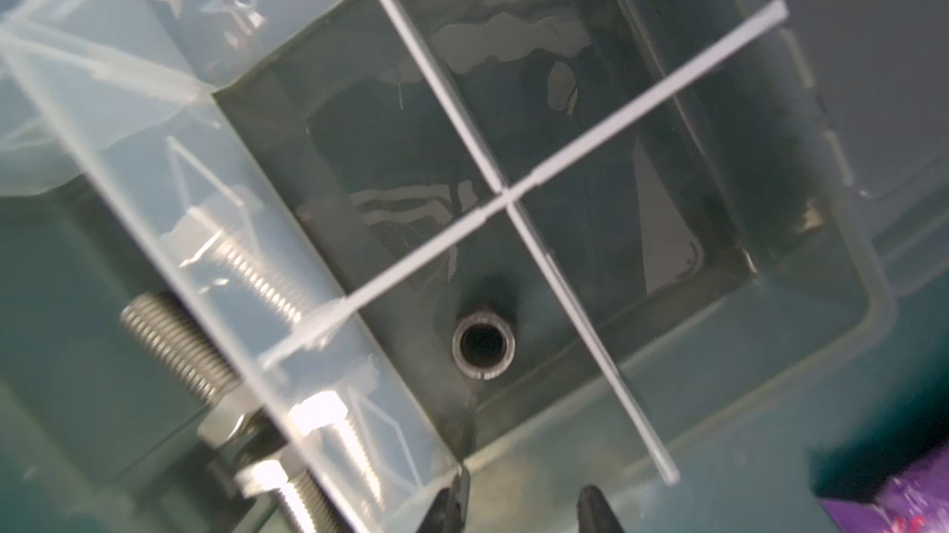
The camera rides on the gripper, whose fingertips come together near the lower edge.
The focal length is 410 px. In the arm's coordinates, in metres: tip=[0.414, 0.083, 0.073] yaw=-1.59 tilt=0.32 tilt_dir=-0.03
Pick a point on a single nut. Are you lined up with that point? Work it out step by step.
Single nut: at (484, 346)
Going straight down, the gripper lands at: (508, 403)
Offset right in the picture ≈ -0.008 m
Offset up in the picture ≈ 0.022 m
Picture right, in the arm's axes = (cos(yaw), sin(yaw)) = (cos(-1.59), sin(-1.59)) = (-0.019, -1.000)
Picture up, in the arm's axes = (-sin(yaw), cos(yaw)) = (1.000, -0.019)
Move = offset right × picture right + offset up × picture up = -0.008 × (-0.019, -1.000) + 0.022 × (1.000, -0.019) = (0.022, 0.008) m
Target = tip + move = (0.414, 0.083) + (0.022, 0.008) = (0.436, 0.091) m
Distance to move = √(0.022² + 0.008²) = 0.023 m
Lined up (within 0.02 m)? 0.023 ≥ 0.02, so no
